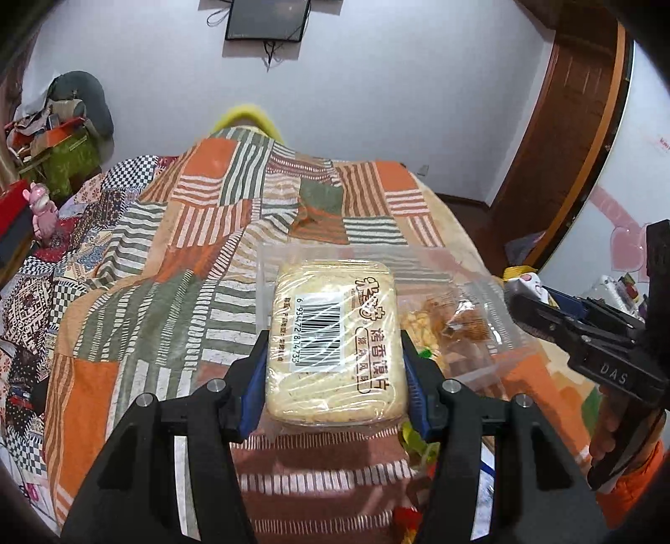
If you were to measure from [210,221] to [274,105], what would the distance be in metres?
1.104

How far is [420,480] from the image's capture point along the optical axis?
0.487 ft

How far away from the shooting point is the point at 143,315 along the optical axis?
20.9 centimetres

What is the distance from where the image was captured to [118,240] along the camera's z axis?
357 millimetres

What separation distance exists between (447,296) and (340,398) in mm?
221

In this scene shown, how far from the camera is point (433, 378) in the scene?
0.269 feet

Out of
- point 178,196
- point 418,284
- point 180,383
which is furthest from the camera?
point 178,196

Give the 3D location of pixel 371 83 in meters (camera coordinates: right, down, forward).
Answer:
(0.209, -1.103, 1.218)

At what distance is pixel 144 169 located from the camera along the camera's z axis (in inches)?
26.30

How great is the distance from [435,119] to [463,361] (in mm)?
1745

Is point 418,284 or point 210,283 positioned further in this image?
point 418,284

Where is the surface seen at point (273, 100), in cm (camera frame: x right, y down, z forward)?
(-34.7, -94.7, 117.6)

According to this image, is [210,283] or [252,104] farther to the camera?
[252,104]

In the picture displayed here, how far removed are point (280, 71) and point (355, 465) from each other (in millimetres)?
1554

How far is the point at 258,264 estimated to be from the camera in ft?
0.696

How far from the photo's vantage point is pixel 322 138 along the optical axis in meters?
1.432

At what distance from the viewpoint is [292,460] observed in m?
0.159
